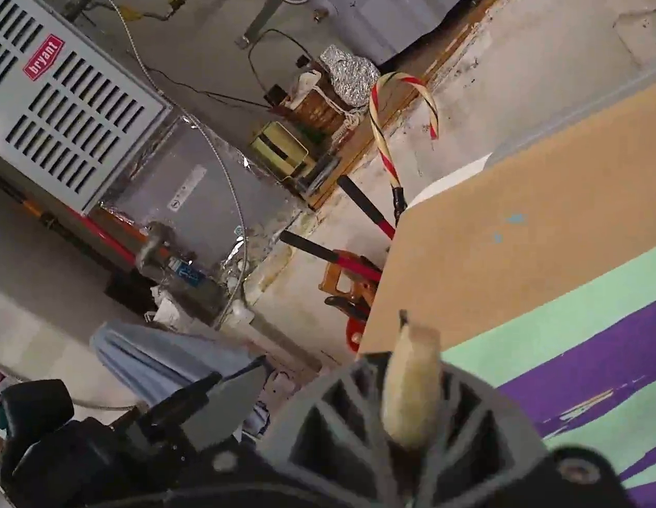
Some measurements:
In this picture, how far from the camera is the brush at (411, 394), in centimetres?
9.2 centimetres
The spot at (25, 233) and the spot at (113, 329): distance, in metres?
0.705 metres
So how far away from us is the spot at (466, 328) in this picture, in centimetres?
35.2 centimetres
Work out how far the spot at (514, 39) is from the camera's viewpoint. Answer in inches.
54.3 inches
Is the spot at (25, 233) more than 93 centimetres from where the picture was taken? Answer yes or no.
yes
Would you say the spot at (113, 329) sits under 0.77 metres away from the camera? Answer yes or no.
no
